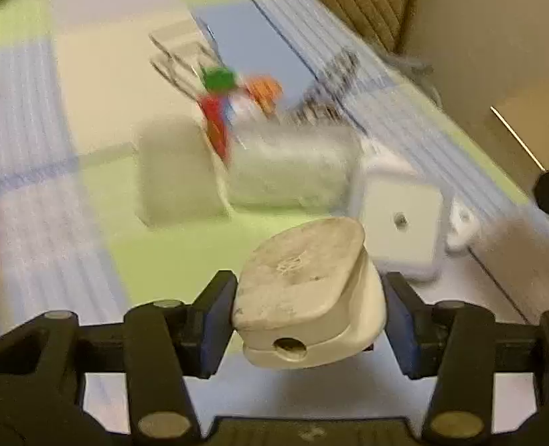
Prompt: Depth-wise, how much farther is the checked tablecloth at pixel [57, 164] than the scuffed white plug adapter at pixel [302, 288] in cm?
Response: About 20.3 cm.

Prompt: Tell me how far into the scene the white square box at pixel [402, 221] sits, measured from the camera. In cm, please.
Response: About 29.8 cm from the camera.

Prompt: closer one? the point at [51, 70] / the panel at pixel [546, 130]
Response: Looks like the panel at pixel [546, 130].

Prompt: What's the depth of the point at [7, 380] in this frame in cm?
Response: About 6.9 cm from the camera.

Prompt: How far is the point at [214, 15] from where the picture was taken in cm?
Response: The point at [214, 15] sits about 48.4 cm away.

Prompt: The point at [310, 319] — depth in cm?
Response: About 12.7 cm from the camera.

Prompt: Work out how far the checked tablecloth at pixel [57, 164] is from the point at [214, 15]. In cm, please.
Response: About 24.4 cm apart.

